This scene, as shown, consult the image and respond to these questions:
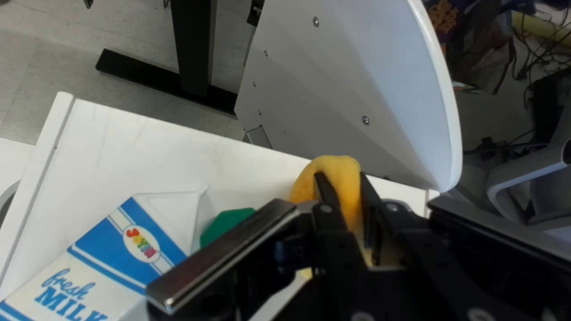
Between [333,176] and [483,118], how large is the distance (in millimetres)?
1516

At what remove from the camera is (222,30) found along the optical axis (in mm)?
1143

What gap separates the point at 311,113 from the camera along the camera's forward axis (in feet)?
1.276

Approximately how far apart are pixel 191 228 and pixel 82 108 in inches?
4.20

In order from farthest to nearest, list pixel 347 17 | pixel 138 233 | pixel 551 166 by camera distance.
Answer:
pixel 551 166, pixel 347 17, pixel 138 233

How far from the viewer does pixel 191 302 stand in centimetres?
8.2

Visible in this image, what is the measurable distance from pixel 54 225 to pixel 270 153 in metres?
0.131

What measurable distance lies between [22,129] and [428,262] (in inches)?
44.85

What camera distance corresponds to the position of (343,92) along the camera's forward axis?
31.1cm

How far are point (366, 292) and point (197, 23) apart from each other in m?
0.643

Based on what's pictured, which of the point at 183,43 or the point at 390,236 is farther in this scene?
the point at 183,43

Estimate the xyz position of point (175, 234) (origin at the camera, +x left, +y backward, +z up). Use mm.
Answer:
(53, -157, -35)

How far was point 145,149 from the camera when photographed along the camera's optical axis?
0.203 metres

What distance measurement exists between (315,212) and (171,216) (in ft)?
0.242

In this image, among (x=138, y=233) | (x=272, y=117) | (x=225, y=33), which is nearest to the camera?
(x=138, y=233)

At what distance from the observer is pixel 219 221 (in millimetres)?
165

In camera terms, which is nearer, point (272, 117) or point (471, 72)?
point (272, 117)

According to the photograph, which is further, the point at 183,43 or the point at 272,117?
the point at 183,43

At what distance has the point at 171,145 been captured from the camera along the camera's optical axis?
0.208 meters

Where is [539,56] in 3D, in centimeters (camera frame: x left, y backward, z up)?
(-117.3, -151.2, 48.3)

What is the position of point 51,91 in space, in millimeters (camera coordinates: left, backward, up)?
(675, -945, 202)

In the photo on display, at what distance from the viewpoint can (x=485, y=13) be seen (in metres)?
1.023

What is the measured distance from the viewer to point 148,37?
104.3 cm
